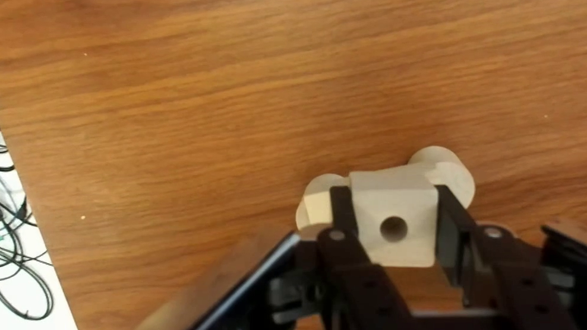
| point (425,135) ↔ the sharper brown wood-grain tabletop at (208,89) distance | 11.6 cm |
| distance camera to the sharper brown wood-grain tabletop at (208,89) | 23.6 cm |
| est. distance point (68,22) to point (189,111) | 7.9 cm |
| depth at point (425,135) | 22.0 cm |
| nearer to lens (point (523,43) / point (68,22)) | point (523,43) |
